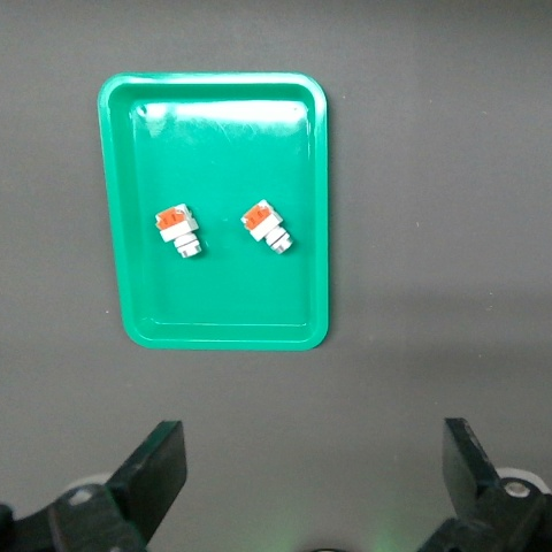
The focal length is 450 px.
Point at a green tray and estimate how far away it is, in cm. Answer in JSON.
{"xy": [216, 143], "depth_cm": 54.1}
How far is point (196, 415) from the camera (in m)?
0.629
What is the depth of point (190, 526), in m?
0.675
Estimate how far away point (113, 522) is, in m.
0.094
